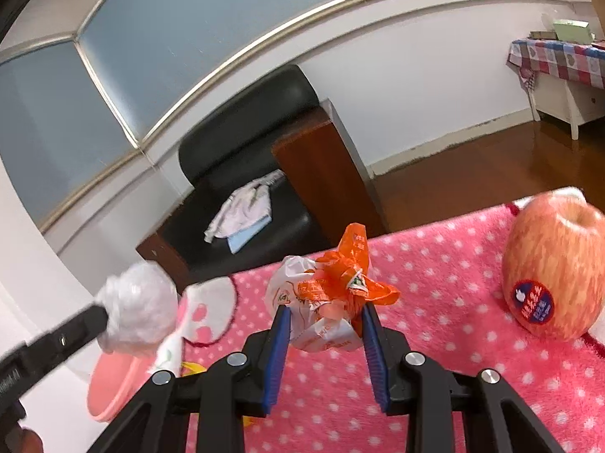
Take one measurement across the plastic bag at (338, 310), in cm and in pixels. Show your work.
Actual span ≈ 5.0 cm
Opposite edges: (312, 260), (358, 347)
Span in the image = √((358 - 312)² + (347 - 260)²) = 98 px
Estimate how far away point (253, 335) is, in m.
0.10
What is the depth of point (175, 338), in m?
0.30
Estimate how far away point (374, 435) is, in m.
0.12
